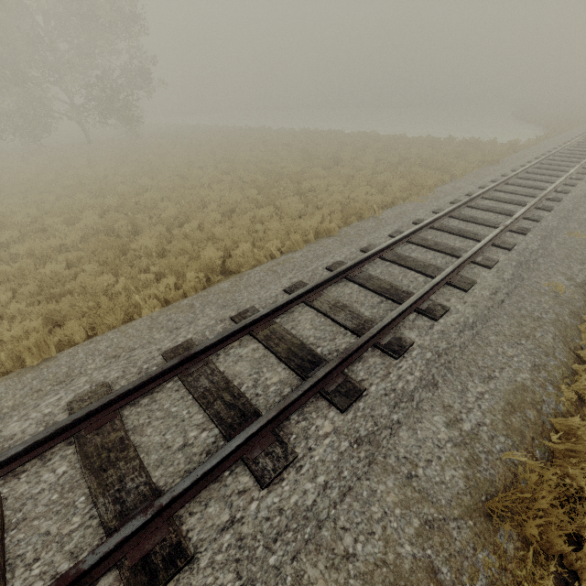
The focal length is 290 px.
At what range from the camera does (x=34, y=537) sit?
265 cm

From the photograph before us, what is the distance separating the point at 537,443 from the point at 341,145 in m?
22.4

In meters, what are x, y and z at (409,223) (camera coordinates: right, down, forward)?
(3.36, -1.99, 8.44)

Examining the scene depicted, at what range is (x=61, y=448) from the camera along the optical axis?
332cm

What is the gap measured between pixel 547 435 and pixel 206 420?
167 inches

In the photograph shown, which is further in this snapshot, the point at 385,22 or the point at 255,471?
the point at 385,22

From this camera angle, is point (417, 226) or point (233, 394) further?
point (417, 226)

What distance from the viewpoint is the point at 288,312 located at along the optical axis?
17.2 feet

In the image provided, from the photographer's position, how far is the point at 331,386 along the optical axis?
12.5 feet

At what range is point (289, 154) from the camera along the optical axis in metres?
19.8

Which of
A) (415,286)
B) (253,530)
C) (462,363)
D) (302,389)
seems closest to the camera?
(253,530)

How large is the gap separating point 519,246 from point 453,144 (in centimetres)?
1819

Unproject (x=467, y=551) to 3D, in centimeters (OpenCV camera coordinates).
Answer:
(159, 236, 267)

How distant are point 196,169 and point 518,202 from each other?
552 inches

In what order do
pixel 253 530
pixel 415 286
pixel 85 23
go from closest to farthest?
1. pixel 253 530
2. pixel 415 286
3. pixel 85 23

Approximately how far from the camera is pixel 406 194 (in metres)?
11.4

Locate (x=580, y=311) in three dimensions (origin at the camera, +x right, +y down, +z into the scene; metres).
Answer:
(5.36, 0.35, 5.47)

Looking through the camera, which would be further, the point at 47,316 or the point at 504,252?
the point at 504,252

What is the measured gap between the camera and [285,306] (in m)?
5.20

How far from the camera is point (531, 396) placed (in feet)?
13.0

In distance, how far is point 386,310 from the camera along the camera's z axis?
5199mm

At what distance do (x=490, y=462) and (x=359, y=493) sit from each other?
155 centimetres
